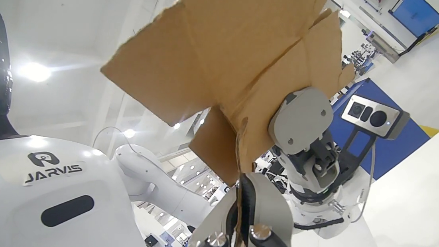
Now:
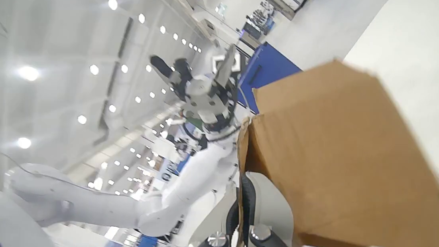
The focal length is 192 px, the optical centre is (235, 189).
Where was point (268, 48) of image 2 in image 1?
[369, 85]
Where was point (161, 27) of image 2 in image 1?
hidden
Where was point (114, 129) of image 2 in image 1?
hidden
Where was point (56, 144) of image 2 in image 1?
[151, 141]
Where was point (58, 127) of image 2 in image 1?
[157, 129]
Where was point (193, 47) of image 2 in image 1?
hidden
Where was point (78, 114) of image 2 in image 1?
[176, 120]
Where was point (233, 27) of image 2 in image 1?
hidden
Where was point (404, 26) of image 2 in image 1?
out of view
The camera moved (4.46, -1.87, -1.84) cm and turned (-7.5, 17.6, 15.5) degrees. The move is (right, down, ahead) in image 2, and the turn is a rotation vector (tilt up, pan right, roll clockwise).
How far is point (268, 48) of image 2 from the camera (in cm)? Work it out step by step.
Match in image 1: (369, 85)
Lens distortion: small
Corrected for the turn = (369, 85) rotated by (7.5, -17.6, -15.5) degrees = (270, 43)
Parallax in y = 43 - 48 = -5 px, too small to triangulate
Estimated depth: about 123.0 cm
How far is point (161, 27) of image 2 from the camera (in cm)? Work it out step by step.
Match in image 1: hidden, so can't triangulate
Estimated depth: about 547.0 cm
